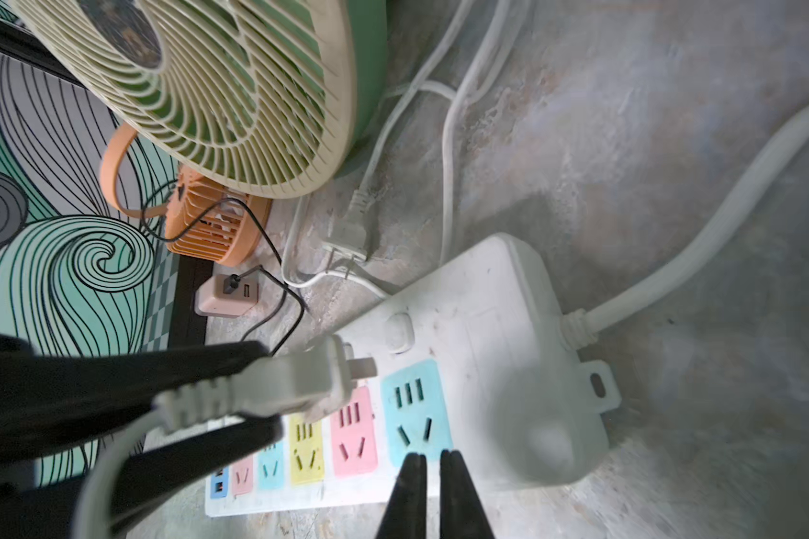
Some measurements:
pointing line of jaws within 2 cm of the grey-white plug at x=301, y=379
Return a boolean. false
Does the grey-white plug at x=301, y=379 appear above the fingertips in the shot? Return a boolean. true
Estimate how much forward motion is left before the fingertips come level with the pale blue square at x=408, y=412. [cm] approx. 3.7 cm
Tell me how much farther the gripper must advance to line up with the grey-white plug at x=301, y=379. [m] approx. 0.007 m
